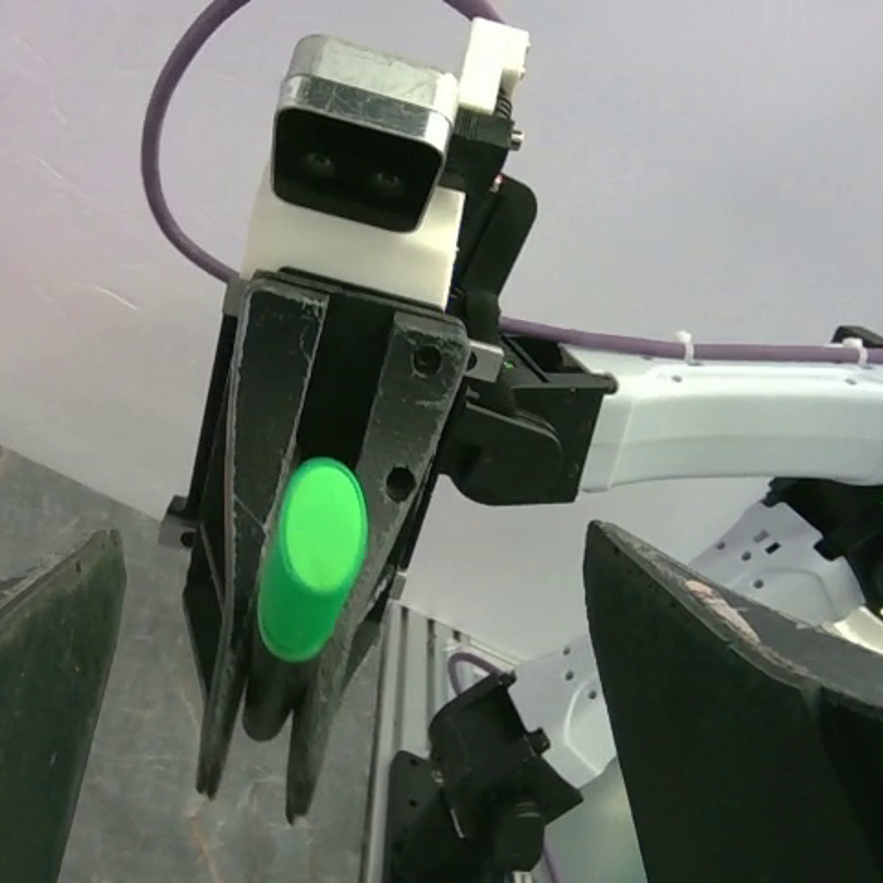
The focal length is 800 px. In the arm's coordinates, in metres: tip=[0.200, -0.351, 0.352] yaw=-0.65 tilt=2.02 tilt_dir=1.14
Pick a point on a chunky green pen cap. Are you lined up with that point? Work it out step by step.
Chunky green pen cap: pixel (313, 561)
Where the gripper would land if lowered straight down: (351, 543)
Gap right in the image ≈ -0.006 m
Gap up in the image ≈ -0.008 m
Image right, in the arm's axes = (cos(yaw), sin(yaw)) = (cos(-0.65), sin(-0.65)) = (0.796, -0.605)
Image up, in the arm's axes = (-sin(yaw), cos(yaw)) = (0.605, 0.796)
Move = gap right × image right + gap up × image up = -0.006 × (0.796, -0.605) + (-0.008) × (0.605, 0.796) = (-0.010, -0.003) m
Goal = tip + move = (0.200, -0.351) + (-0.010, -0.003) = (0.190, -0.354) m
Length of the move = √((-0.010)² + (-0.003)²) = 0.010 m
Lined up (within 0.02 m)? 0.010 < 0.02, so yes
